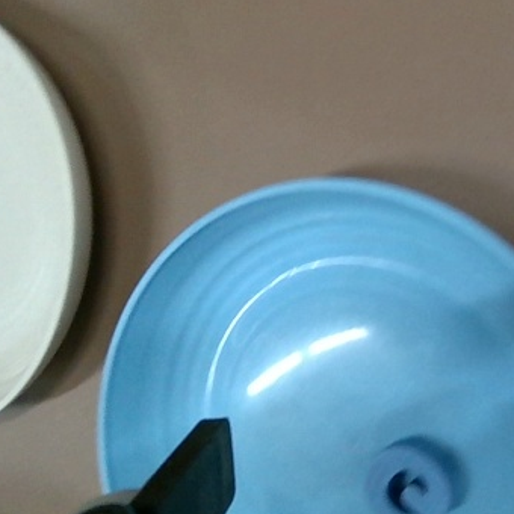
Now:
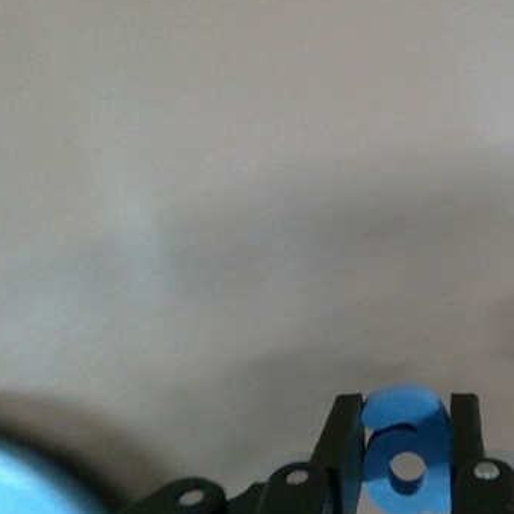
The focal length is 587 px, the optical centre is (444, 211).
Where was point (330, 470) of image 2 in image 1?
on the gripper
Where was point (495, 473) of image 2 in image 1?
on the gripper
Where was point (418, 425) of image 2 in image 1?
moved
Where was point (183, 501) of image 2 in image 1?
on the gripper
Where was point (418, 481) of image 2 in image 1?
moved
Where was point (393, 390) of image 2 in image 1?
moved
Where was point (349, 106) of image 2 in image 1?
out of view
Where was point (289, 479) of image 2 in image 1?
on the gripper
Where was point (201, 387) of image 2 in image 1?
out of view
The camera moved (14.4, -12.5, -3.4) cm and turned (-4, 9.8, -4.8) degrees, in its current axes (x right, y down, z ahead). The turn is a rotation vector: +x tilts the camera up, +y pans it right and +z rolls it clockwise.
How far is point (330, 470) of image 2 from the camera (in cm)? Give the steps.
Same point in image 1: it moves with the camera, so can't triangulate
Depth ≈ 12.2 cm
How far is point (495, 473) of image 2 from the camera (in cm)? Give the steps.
Same point in image 1: it moves with the camera, so can't triangulate
Depth ≈ 11.5 cm
